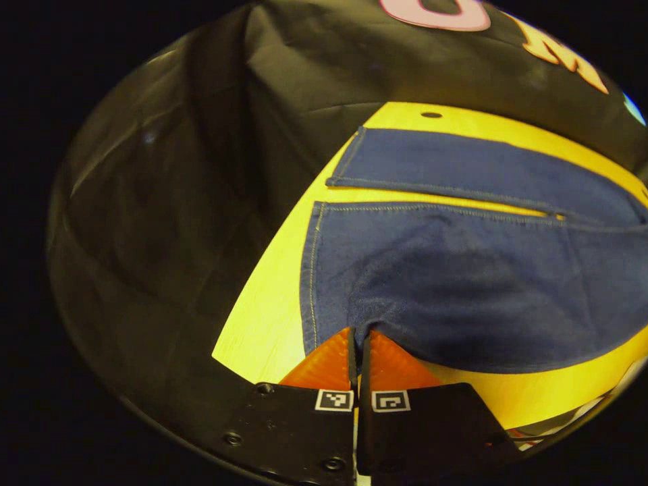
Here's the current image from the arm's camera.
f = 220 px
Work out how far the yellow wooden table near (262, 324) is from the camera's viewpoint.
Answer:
6.5in.
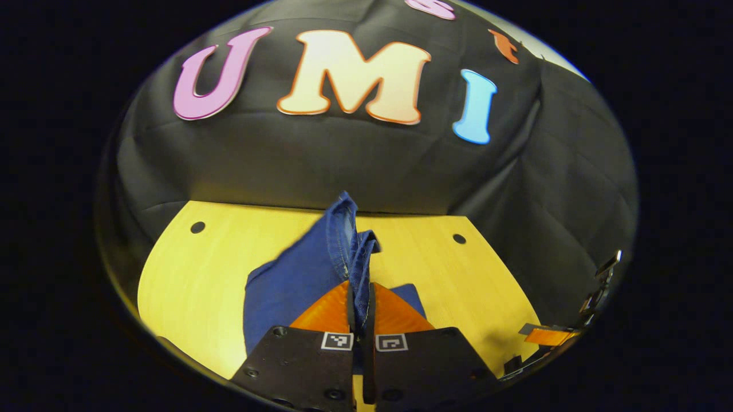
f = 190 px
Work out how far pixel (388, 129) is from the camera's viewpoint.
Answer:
15.6in.
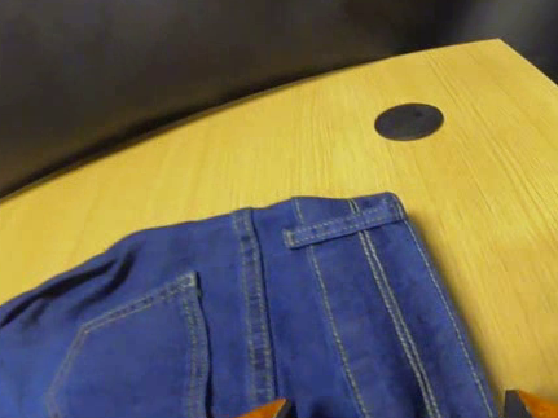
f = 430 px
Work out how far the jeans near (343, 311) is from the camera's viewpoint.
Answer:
7.7in.
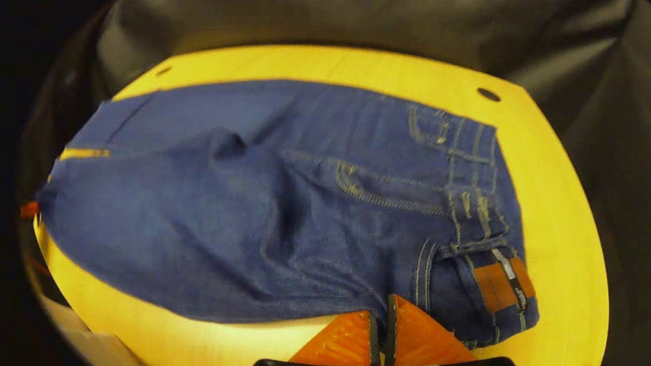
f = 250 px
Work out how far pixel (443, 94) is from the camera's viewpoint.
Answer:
14.1in.
